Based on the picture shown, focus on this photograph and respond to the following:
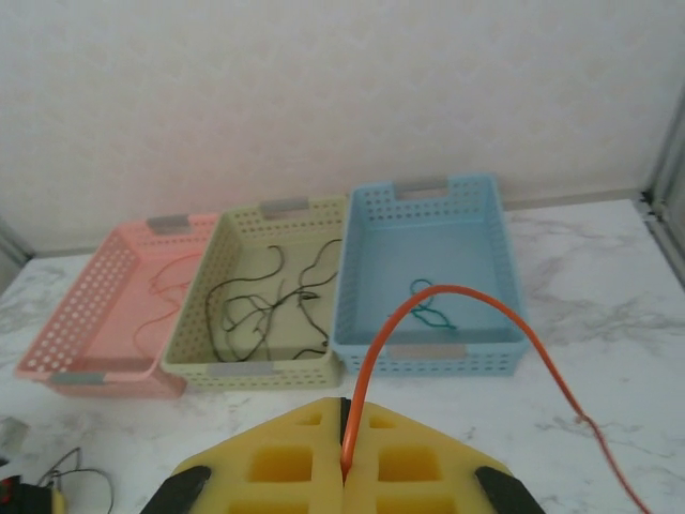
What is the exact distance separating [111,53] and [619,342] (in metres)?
0.730

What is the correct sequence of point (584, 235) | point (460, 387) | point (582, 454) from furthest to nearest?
point (584, 235)
point (460, 387)
point (582, 454)

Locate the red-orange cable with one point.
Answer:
(448, 288)

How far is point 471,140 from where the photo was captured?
2.028 ft

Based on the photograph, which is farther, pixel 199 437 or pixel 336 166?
pixel 336 166

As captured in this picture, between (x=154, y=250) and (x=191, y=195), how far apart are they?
118 mm

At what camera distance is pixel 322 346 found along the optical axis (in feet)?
1.838

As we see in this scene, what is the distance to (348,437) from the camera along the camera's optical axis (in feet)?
0.236

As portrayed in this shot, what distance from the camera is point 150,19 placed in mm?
521

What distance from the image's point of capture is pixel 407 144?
24.79 inches

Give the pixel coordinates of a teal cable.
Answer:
(425, 305)

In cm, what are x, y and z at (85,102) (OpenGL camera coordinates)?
(-37.9, 23.3, -61.6)

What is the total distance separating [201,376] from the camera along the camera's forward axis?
511mm

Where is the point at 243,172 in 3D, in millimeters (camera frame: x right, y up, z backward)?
(-163, 143, -693)

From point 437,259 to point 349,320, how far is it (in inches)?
6.68

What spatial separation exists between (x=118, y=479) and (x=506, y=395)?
46.4 cm

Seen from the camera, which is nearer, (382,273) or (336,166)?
(382,273)

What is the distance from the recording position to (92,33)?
1.770 feet

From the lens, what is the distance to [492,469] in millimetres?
64
